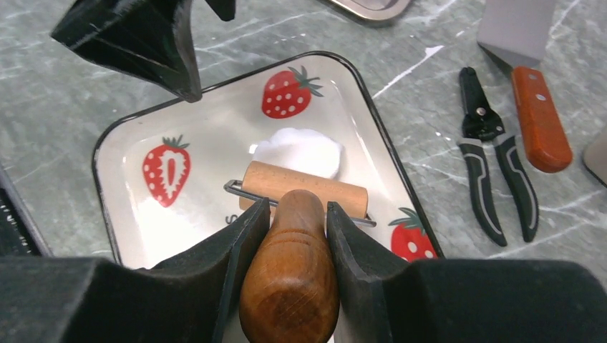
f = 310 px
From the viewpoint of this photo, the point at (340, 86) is 31 centimetres away.
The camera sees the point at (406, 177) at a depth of 29 centimetres.
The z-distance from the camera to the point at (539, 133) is 21 centimetres.
